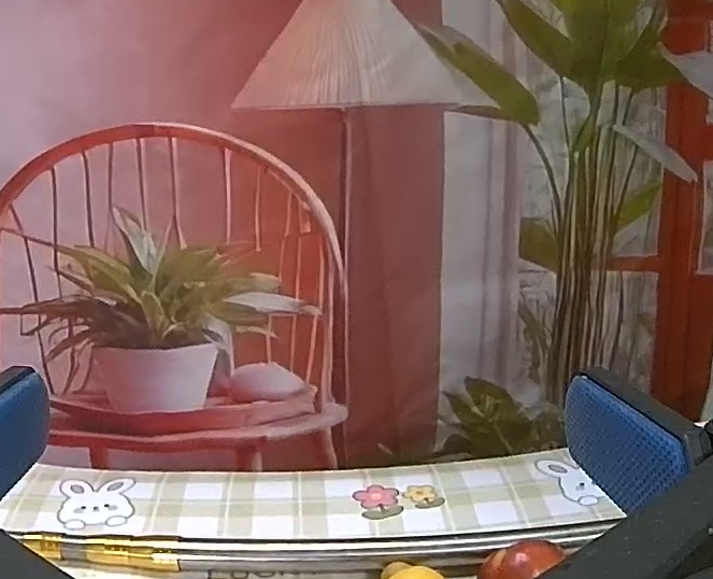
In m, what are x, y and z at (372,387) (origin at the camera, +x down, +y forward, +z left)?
(0.118, 0.957, -0.020)

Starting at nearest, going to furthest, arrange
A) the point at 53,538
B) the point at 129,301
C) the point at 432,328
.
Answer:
the point at 53,538 → the point at 129,301 → the point at 432,328

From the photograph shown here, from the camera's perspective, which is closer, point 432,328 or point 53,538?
point 53,538

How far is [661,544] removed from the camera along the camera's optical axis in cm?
7.5

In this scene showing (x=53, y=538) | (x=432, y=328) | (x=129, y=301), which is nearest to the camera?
(x=53, y=538)

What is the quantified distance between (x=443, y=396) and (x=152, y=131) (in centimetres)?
46.5

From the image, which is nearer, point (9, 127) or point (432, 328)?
point (9, 127)

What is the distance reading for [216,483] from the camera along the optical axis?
2.475ft

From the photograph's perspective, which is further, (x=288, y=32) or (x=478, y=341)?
(x=478, y=341)

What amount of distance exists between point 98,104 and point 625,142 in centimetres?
59.3

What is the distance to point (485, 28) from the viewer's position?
823mm

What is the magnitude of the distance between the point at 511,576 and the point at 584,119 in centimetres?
53.6

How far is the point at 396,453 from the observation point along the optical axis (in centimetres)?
99.5

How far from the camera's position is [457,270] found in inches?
36.18

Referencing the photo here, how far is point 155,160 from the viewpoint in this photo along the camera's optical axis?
813 mm

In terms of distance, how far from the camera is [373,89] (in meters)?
0.83

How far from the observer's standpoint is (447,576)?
0.62m

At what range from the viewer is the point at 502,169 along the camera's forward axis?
2.898ft

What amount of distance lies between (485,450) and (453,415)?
7.0 cm

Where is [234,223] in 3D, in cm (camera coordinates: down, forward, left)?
(-7.0, 85.3, 13.0)

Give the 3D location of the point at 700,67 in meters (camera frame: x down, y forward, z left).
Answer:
(-0.255, 0.881, -0.419)

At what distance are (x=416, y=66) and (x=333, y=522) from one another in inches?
18.39

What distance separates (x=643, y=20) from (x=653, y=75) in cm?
6.6
